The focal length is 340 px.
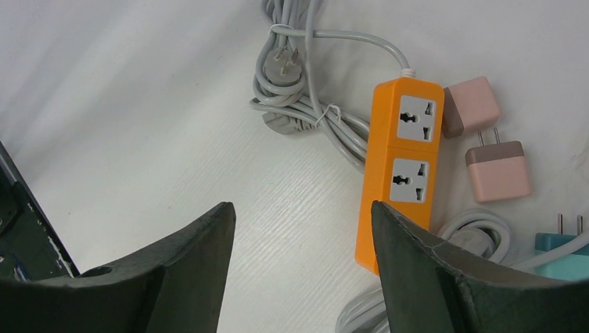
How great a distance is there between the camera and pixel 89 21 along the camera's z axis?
20.54 inches

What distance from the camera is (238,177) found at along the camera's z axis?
379 millimetres

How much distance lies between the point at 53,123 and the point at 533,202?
609 millimetres

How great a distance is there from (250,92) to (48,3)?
1.427 feet

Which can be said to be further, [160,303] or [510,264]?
[510,264]

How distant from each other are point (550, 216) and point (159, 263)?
30.6 cm

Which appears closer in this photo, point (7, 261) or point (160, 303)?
point (160, 303)

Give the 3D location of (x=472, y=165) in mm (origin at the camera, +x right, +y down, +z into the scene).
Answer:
(147, -1, 274)

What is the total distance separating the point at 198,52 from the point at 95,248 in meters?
0.281

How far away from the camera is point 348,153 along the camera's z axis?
32.2 cm

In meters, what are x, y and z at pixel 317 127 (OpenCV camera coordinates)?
(0.024, -0.038, 0.336)

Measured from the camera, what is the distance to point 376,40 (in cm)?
31.7

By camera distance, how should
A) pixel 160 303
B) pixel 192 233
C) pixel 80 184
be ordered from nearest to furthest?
pixel 160 303 → pixel 192 233 → pixel 80 184

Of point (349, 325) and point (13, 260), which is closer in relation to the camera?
point (349, 325)

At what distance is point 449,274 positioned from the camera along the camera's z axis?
70 millimetres

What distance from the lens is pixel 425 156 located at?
268 millimetres

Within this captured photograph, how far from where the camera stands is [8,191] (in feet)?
1.640

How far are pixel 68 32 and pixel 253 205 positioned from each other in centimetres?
43.2

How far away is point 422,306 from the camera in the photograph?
0.083m

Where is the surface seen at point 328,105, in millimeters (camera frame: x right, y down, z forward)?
(34, -61, 335)

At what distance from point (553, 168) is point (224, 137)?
1.062 feet

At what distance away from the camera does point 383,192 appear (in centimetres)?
26.1

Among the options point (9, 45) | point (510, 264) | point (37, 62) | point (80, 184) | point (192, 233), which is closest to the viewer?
point (192, 233)
